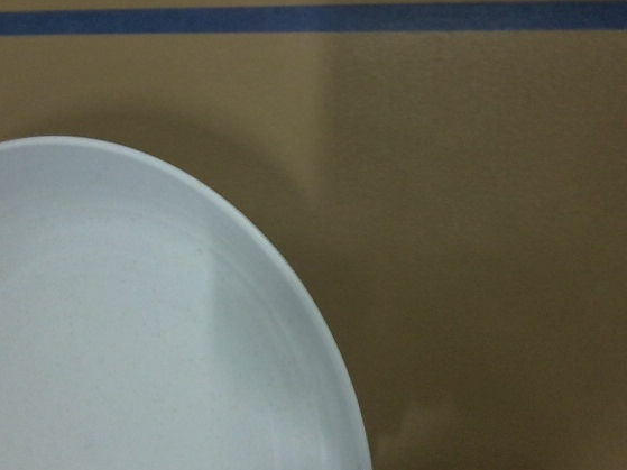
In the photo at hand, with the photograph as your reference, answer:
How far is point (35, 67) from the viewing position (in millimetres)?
214

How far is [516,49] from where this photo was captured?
179 millimetres

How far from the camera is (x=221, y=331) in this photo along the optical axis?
186mm

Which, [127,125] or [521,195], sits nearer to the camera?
[521,195]

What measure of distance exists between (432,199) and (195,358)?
10.2 centimetres

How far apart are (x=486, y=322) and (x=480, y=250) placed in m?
0.025

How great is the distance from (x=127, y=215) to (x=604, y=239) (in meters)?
0.167

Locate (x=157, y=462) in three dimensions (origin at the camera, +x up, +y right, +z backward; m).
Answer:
(-0.083, -0.057, -0.192)

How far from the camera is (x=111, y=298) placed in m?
0.194

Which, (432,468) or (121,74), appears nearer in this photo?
(432,468)

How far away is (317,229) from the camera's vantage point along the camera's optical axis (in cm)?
19.1

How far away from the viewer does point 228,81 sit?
19.8cm

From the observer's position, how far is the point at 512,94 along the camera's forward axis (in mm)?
180

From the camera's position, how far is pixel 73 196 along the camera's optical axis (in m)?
0.191

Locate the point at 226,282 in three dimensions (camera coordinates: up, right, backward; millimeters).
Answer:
(-17, -31, -184)

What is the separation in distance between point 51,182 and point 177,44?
7.1 cm

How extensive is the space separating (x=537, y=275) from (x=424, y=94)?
0.247ft

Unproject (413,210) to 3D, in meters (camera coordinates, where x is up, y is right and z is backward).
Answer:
(0.009, 0.036, -0.186)

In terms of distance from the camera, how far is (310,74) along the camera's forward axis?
0.631 feet

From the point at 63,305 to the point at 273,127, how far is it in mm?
104

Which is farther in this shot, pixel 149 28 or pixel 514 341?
pixel 149 28
